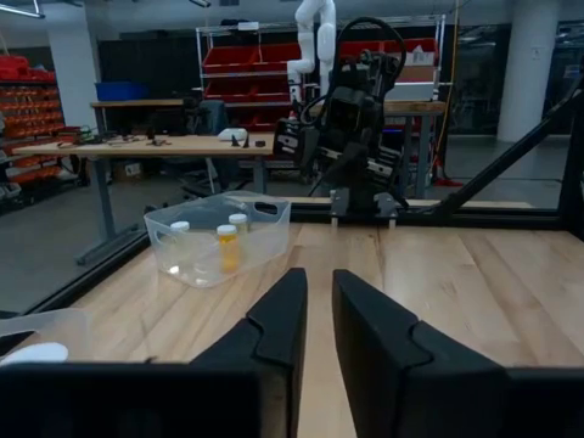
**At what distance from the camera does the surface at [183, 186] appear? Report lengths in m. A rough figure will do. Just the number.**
3.5

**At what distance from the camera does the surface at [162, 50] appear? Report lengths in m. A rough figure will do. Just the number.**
4.4

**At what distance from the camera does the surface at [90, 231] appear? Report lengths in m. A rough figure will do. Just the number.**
3.2

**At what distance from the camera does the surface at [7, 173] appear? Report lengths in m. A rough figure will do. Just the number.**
3.9

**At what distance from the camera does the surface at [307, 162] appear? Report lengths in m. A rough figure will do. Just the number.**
0.5

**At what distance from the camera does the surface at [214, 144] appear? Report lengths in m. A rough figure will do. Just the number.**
2.4

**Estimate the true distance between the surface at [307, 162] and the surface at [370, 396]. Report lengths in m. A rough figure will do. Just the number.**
0.5

